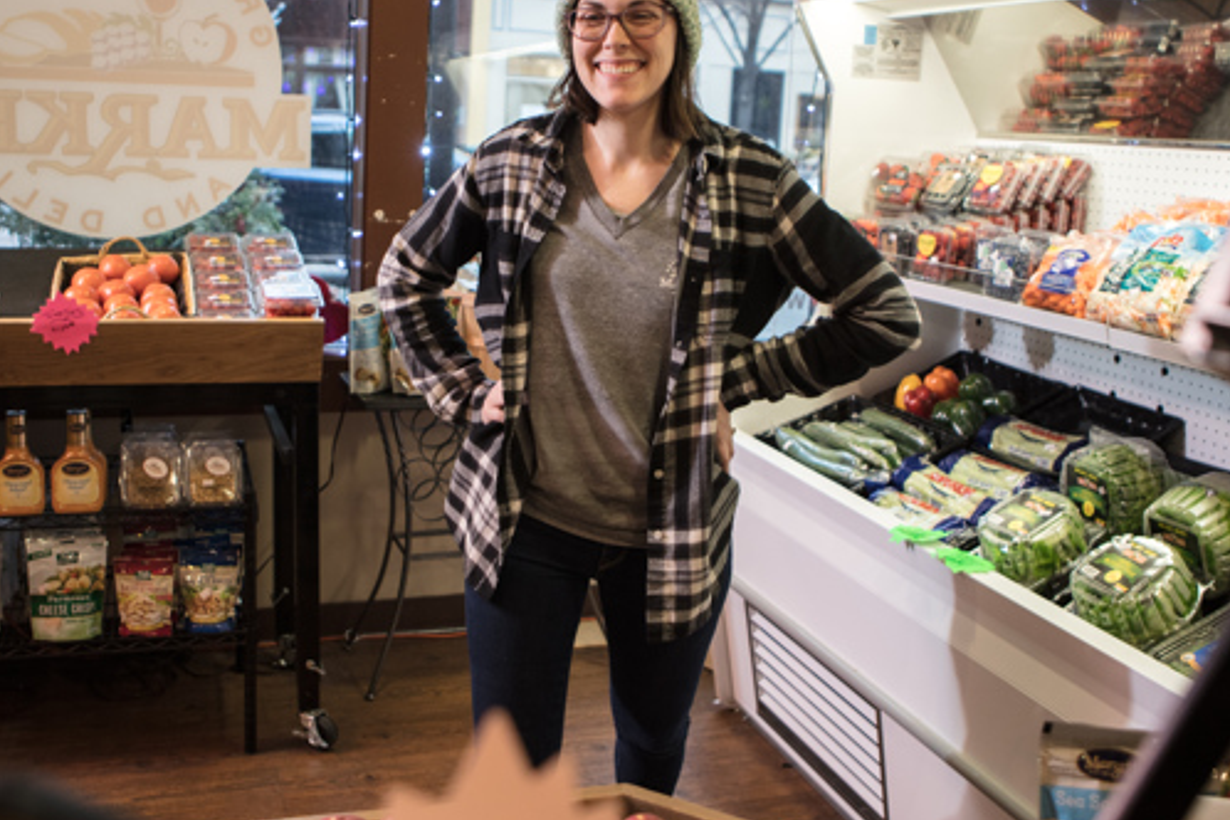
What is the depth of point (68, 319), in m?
2.783
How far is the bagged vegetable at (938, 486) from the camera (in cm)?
266.2
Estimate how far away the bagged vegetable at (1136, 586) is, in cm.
214.6
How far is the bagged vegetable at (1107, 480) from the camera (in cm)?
247.3
